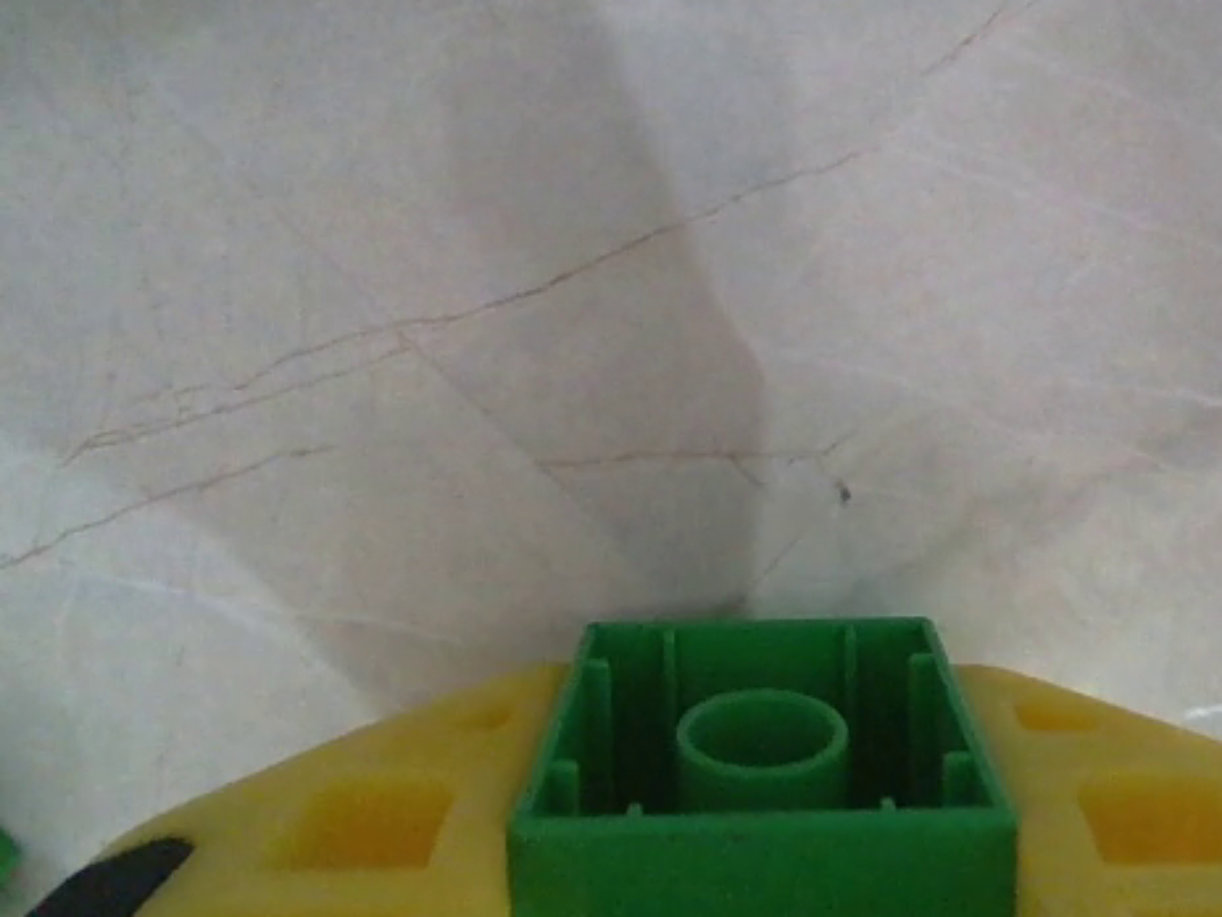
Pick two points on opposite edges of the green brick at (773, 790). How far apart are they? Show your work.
True span ≈ 3.1 cm
Edges: (528, 790), (1002, 790)
Apparent span = 1002 - 528 = 474 px
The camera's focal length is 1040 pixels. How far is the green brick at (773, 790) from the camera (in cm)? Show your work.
Distance = focal length × true span / apparent span = 1040 × 3.1 / 474 = 6.8 cm
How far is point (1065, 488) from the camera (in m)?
0.102
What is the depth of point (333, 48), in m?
0.087
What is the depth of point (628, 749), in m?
0.092
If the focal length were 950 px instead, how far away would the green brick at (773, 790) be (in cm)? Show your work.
Distance = focal length × true span / apparent span = 950 × 3.1 / 474 = 6.2 cm
